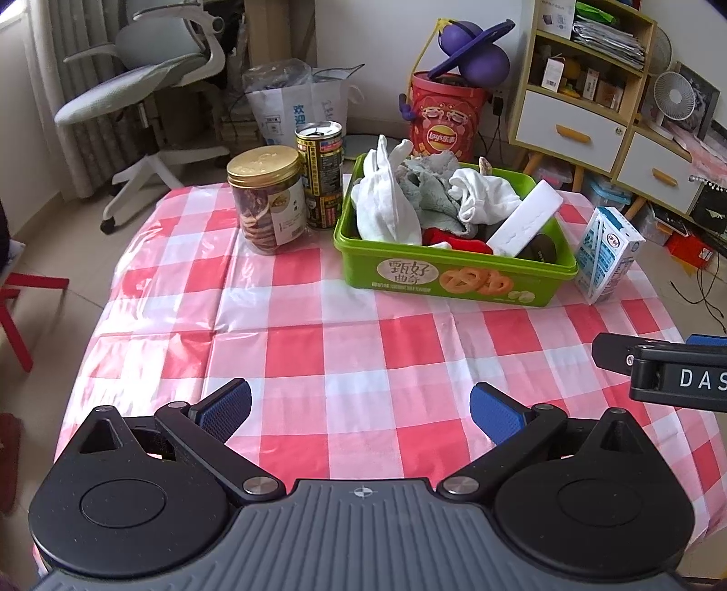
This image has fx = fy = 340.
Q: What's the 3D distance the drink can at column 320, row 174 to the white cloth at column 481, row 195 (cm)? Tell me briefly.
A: About 17.9 cm.
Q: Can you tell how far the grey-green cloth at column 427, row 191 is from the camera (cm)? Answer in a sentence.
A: The grey-green cloth at column 427, row 191 sits about 32.9 cm away.
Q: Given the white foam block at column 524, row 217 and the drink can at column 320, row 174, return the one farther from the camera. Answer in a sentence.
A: I'd go with the drink can.
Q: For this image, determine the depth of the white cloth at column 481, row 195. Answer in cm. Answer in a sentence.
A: The white cloth at column 481, row 195 sits about 31.5 cm away.
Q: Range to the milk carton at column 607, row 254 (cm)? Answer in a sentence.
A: I'd say 31.2 cm.
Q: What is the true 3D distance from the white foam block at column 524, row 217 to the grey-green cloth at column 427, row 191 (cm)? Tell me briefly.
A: Roughly 10.1 cm in a straight line.
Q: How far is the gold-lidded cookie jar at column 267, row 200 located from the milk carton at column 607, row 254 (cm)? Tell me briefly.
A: Somewhere around 38.5 cm.
